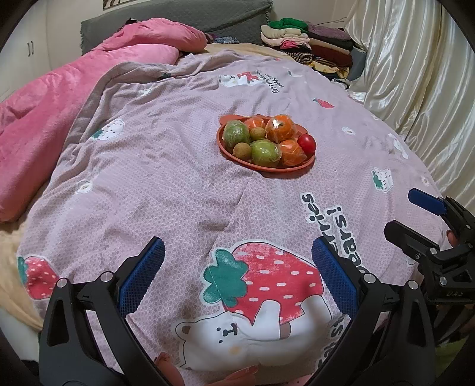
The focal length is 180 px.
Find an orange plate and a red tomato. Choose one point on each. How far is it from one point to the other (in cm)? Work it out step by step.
Orange plate: pixel (268, 168), depth ≈ 23.6 cm
Red tomato: pixel (307, 143), depth ≈ 25.6 cm
Difference in the image plane ≈ 7.7 cm
Depth difference = 25.6 − 23.6 = 2.0 cm
Total distance = √(difference in the image plane² + depth difference²) = √(7.7² + 2.0²) = 8.0 cm
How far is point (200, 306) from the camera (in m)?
0.139
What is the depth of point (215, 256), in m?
0.168
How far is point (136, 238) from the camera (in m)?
0.152
